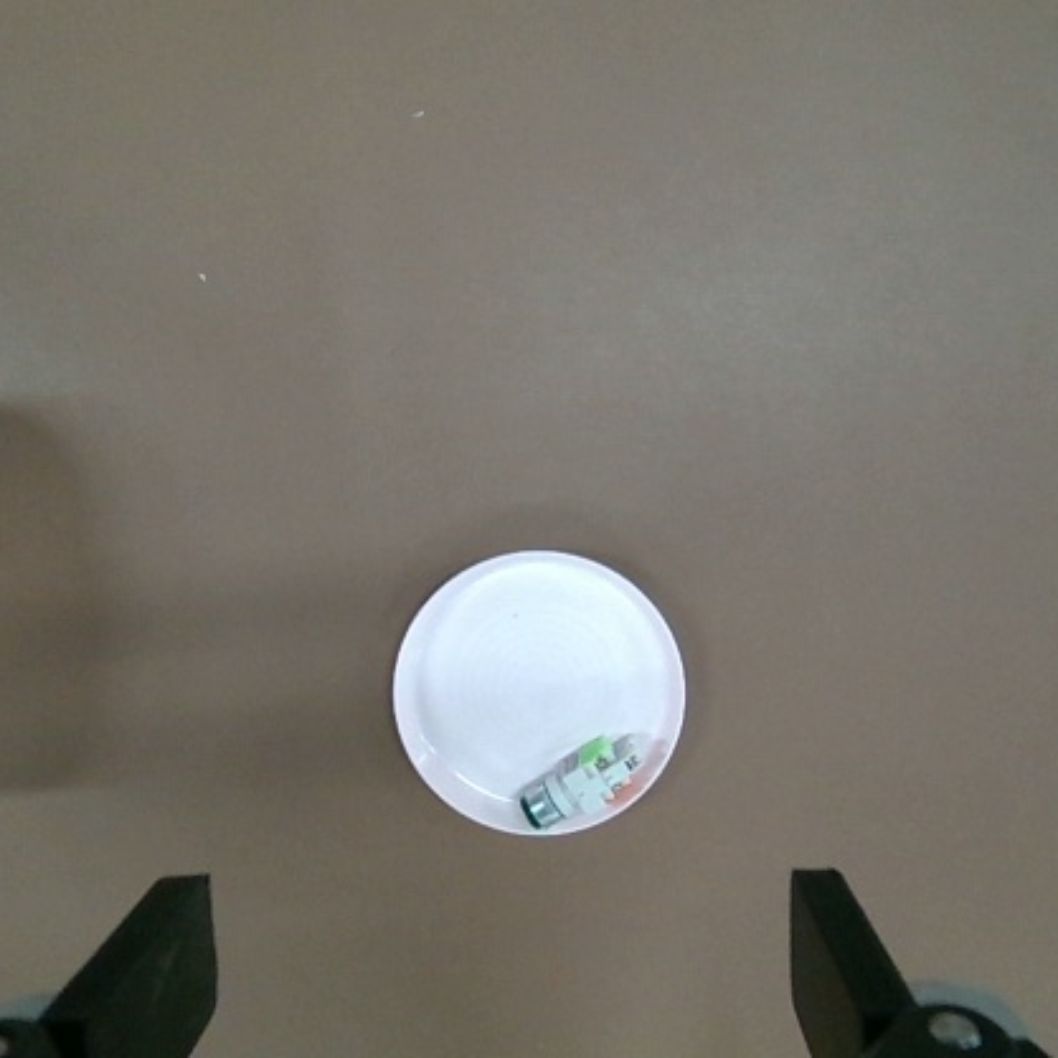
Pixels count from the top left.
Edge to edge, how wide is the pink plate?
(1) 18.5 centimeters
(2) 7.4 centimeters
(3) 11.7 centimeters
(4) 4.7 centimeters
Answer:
(1)
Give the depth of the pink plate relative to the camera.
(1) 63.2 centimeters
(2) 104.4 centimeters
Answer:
(1)
